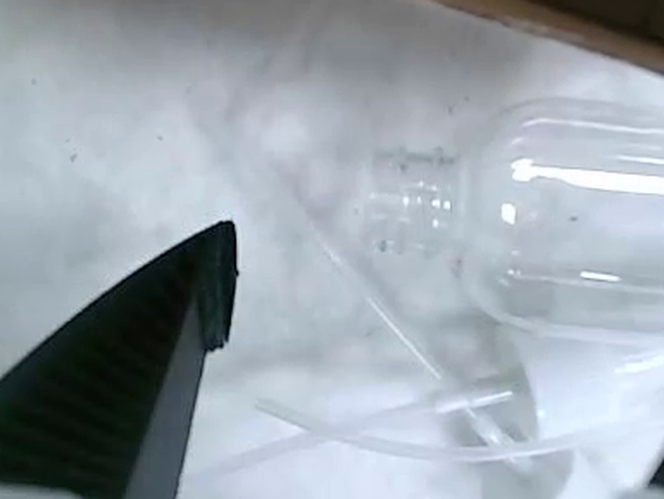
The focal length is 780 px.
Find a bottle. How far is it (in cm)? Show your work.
Position in the image: (601, 221)
Opposite edges: (593, 339), (607, 104)
Size in pixels = sqrt((607 - 593)^2 + (339 - 104)^2) = 235 px
True size ≈ 5.0 cm
Distance from the camera = focal length * true size / size in pixels = 780 * 5.0 / 235 = 16.6 cm
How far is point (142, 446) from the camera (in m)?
0.088
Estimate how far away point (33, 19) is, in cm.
15.6
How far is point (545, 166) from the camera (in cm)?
15.8
